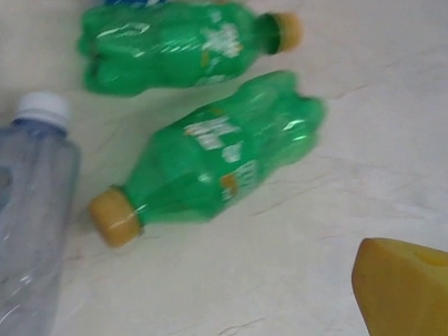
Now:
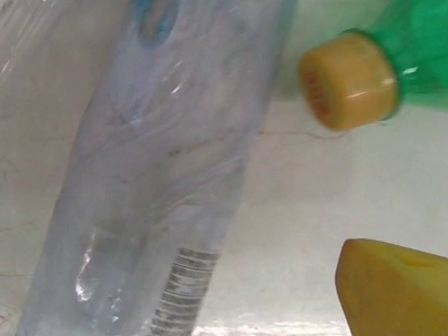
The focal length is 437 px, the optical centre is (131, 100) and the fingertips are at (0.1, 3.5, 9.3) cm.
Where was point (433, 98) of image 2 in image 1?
[164, 217]
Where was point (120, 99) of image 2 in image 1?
out of view
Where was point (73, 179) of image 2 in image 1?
out of view
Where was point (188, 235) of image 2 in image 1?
[23, 333]
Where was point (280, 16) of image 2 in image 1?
[66, 186]
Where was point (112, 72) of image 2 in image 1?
out of view
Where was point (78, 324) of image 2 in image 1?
out of view
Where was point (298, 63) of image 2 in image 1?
[87, 210]
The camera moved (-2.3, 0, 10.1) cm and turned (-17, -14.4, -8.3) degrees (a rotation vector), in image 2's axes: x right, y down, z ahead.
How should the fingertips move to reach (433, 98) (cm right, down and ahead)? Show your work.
In image 1: (164, 217)
Lens distortion: small
With the camera's turn undone = (164, 217) rotated by (17, 14.4, 8.3) degrees = (268, 98)
Parallax in x = 268 - 433 = -165 px
Pixels from centre = 268 - 131 = 137 px
Depth = (focal length * move right - pixels from centre * move ahead) / parallax = (437 * (-2.3) - 137 * 10.1) / (-165) = (-1005.1 - 1383.7) / (-165) = -2388.8 / (-165) = 14.5 cm
Right of the camera ≈ 10.2 cm
Down from the camera ≈ -0.1 cm
Offset = (right, down, depth) - fingertips = (10.2, -0.1, 14.5) - (0.1, 3.5, 9.3) = (10.1, -3.6, 5.2) cm
If I closed now, would that point be between the fingertips? no
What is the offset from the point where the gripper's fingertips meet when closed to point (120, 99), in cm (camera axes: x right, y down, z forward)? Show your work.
In image 1: out of view, so can't triangulate
Depth ≈ 12.8 cm
Right of the camera = (x - centre x) * depth / focal length = (120 - 131) * 12.8 / 437 = -0.3 cm
Down from the camera = (y - centre y) * depth / focal length = (99 - 100) * 12.8 / 437 = 0.0 cm
Offset = (right, down, depth) - fingertips = (-0.3, 0.0, 12.8) - (0.1, 3.5, 9.3) = (-0.4, -3.5, 3.5) cm
If I closed now, would that point be between the fingertips? no
